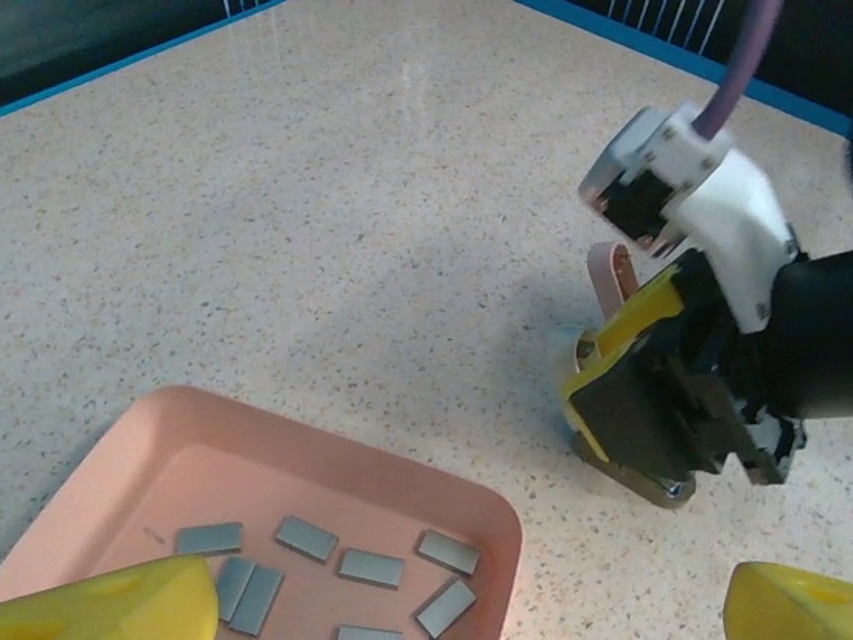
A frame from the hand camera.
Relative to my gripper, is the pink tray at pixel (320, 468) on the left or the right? From what I can see, left.
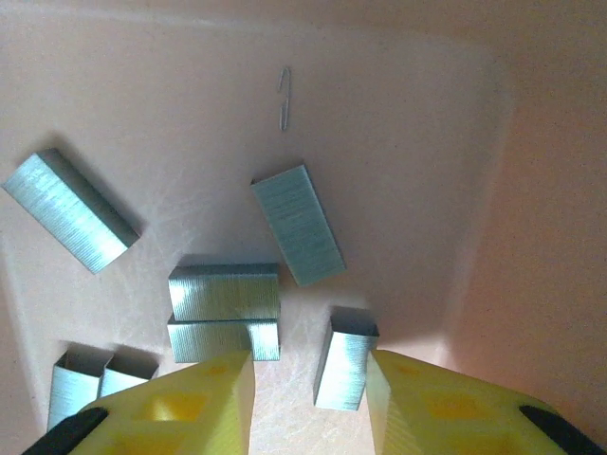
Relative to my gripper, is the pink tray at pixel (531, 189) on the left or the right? From what I can see, right.
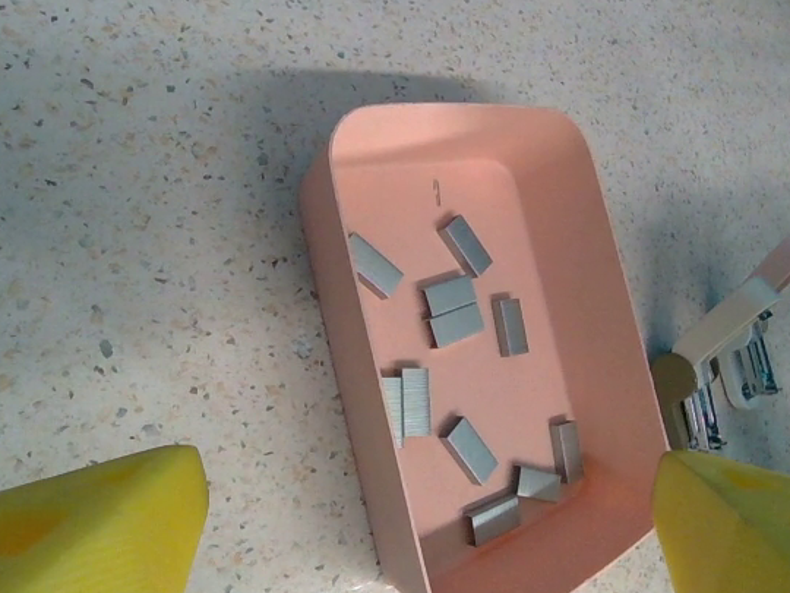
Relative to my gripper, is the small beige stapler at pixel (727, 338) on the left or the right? From what I can see, right.
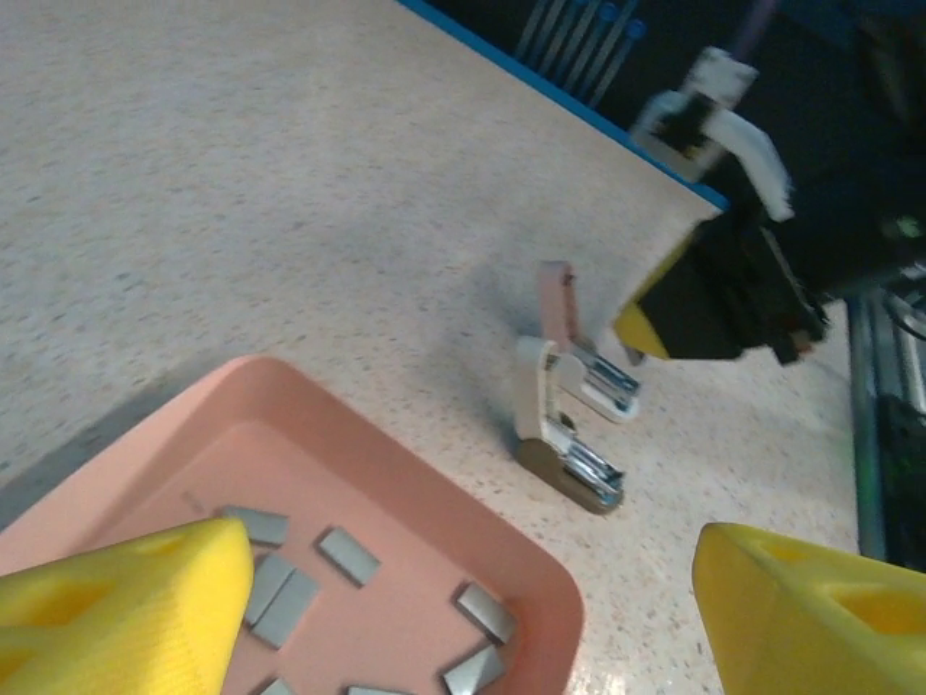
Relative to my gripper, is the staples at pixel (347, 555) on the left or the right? From what I can see, left.
